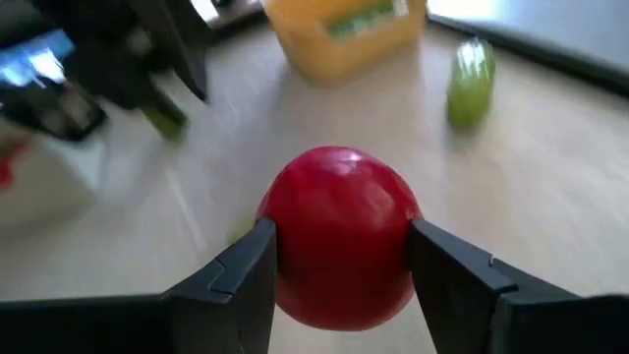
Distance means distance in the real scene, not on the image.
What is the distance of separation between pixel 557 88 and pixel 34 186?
0.563 meters

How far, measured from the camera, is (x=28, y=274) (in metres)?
0.298

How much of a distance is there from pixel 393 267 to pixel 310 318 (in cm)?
3.4

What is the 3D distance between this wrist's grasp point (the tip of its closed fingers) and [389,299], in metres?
0.025

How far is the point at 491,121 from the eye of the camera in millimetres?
324

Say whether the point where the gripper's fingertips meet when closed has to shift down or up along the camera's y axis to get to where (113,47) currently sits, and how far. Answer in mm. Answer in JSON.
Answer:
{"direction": "up", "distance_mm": 107}

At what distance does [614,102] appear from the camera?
310 mm

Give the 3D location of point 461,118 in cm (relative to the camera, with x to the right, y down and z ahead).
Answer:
(13.7, -5.7, 30.6)

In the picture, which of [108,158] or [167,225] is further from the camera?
[108,158]

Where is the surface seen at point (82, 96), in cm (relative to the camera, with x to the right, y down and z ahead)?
(-16.9, -5.8, 22.5)

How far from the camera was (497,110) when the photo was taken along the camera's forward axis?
1.087 feet

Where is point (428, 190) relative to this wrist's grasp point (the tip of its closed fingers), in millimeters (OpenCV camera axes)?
(87, -8, 174)

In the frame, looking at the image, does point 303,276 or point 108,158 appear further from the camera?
point 108,158

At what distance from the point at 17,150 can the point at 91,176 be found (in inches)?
2.64

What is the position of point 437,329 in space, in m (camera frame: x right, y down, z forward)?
(0.031, 0.039, 0.082)

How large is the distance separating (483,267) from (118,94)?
0.792 feet

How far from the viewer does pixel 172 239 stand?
29.6 centimetres

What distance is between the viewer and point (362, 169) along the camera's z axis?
0.349ft

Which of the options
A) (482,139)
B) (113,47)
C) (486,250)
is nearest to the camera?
(113,47)

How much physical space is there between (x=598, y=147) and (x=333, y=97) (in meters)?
0.267

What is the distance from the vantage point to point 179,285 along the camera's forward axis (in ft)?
0.209

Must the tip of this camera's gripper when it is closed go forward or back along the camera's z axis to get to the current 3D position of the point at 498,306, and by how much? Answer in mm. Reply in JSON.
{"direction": "back", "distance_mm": 51}

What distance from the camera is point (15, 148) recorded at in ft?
1.001

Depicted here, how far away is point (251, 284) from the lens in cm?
6.8

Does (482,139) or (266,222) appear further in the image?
(482,139)

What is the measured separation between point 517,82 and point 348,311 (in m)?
0.362

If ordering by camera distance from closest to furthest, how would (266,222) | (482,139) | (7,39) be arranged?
(266,222) < (482,139) < (7,39)
